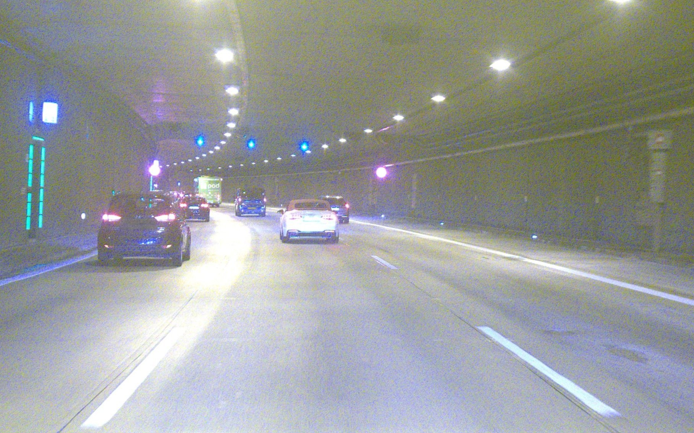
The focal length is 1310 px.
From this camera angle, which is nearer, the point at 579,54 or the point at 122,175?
the point at 579,54

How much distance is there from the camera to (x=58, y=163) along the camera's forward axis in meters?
35.4

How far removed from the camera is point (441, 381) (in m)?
10.9

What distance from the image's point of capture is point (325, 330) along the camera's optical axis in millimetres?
15090

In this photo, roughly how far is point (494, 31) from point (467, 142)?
36515 millimetres

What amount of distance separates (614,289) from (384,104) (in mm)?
27787

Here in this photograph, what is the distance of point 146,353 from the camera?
12736 millimetres

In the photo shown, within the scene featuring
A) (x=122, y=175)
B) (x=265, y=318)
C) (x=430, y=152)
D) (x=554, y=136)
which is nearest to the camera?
(x=265, y=318)

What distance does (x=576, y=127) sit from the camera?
4329cm

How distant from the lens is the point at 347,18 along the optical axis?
26028 millimetres

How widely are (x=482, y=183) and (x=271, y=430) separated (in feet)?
175

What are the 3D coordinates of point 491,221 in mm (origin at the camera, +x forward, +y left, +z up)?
(59222, -6559, -230)

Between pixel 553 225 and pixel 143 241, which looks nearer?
pixel 143 241

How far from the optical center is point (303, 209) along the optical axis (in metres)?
41.0

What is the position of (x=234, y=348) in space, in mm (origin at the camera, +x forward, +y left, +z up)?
(13133, 1128, -1325)

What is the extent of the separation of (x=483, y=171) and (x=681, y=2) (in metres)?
39.8

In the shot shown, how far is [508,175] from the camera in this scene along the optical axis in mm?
55884

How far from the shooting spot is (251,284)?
887 inches

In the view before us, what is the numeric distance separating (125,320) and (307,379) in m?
5.54

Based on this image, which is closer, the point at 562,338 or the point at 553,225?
the point at 562,338

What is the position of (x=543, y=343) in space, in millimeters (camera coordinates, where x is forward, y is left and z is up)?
(13913, -2089, -1344)

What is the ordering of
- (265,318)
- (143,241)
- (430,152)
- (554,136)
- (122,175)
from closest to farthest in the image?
(265,318)
(143,241)
(554,136)
(122,175)
(430,152)

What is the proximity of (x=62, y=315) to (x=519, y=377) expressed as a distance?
7.23 m
